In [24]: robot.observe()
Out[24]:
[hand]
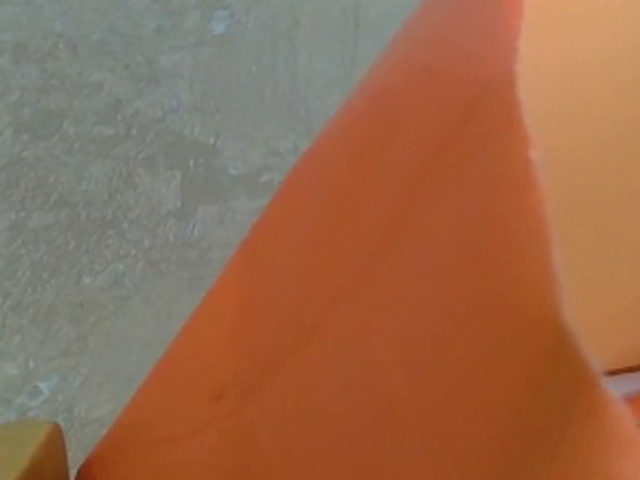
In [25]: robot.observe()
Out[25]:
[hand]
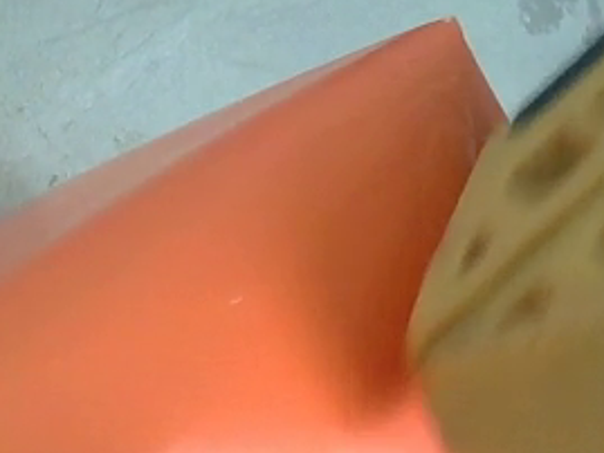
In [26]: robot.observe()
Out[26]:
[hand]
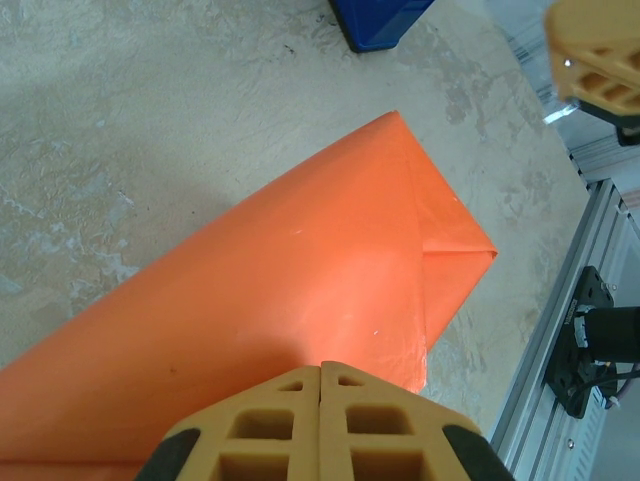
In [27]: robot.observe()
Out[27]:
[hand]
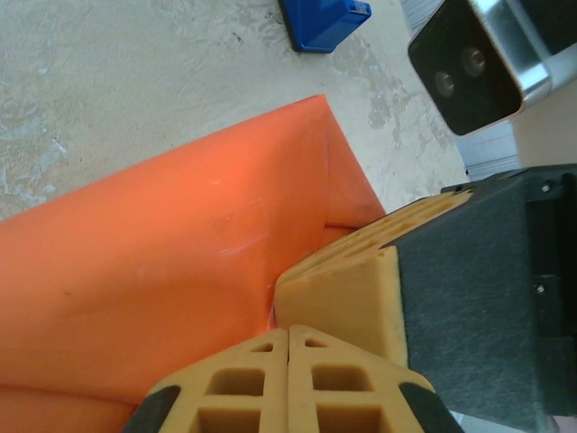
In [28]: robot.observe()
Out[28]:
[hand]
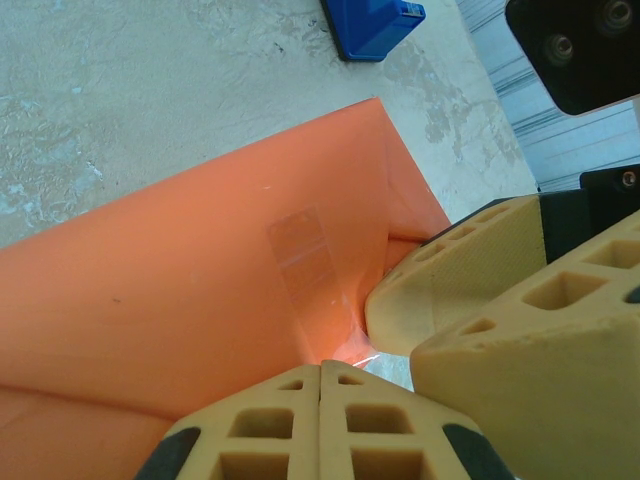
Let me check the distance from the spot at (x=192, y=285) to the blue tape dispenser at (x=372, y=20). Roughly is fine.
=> roughly 13 inches
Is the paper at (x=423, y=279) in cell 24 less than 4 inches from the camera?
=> yes
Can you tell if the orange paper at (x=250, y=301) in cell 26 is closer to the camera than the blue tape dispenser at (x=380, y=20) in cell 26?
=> yes
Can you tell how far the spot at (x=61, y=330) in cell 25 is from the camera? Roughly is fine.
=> roughly 3 inches
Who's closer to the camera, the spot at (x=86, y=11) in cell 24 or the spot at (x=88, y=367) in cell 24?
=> the spot at (x=88, y=367) in cell 24
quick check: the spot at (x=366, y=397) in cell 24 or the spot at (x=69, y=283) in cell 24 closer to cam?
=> the spot at (x=366, y=397) in cell 24
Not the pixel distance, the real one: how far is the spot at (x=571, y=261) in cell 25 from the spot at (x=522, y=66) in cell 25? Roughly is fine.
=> roughly 14 inches
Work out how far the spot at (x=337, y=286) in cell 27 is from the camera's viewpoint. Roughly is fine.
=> roughly 3 inches
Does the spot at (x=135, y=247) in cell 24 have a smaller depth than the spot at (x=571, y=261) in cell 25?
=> no
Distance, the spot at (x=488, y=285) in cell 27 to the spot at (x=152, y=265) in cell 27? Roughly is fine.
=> roughly 3 inches
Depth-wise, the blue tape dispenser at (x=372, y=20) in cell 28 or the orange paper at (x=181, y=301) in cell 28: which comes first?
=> the orange paper
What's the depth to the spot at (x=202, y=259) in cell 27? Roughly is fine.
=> roughly 4 inches
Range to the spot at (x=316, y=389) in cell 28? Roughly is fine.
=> roughly 3 inches
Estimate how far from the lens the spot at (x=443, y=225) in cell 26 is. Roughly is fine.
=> roughly 5 inches
